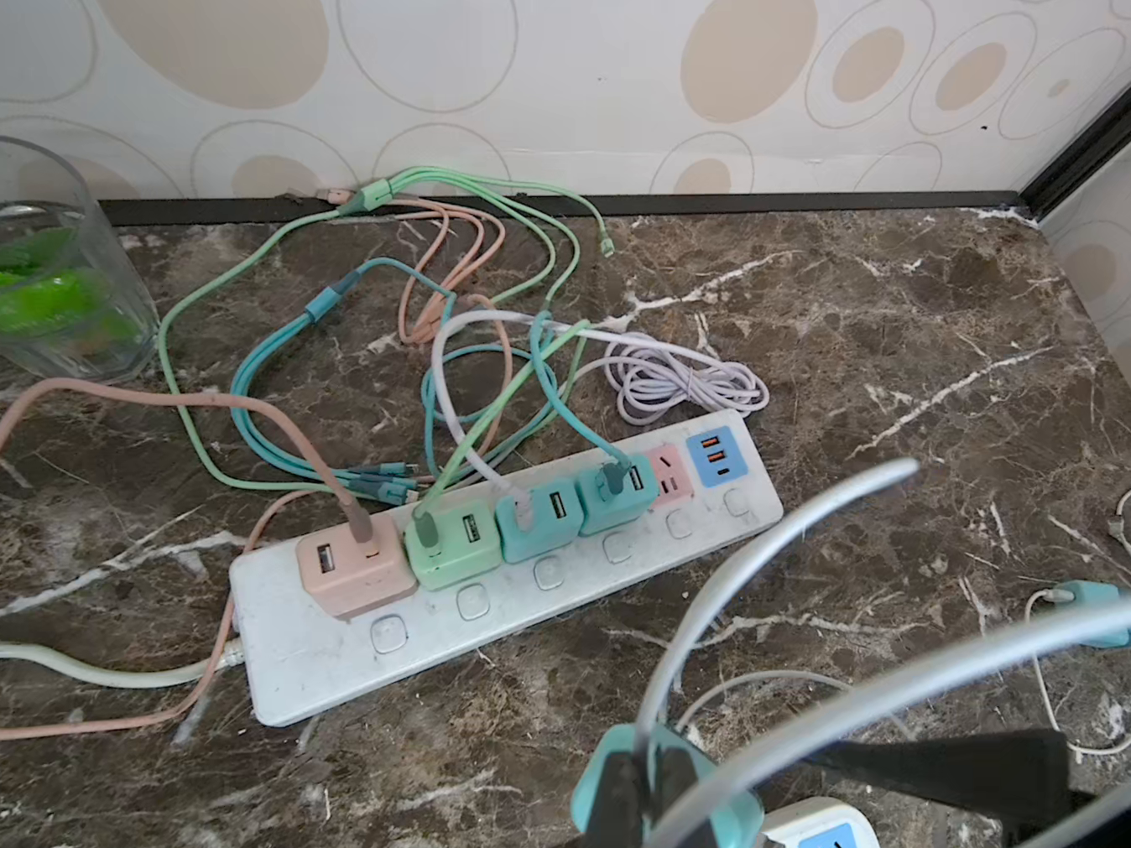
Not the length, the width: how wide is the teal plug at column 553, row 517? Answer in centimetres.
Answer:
about 4.0 cm
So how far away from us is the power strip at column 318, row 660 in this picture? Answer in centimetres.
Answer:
about 26.7 cm
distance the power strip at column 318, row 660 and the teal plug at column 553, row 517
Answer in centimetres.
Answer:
about 12.7 cm
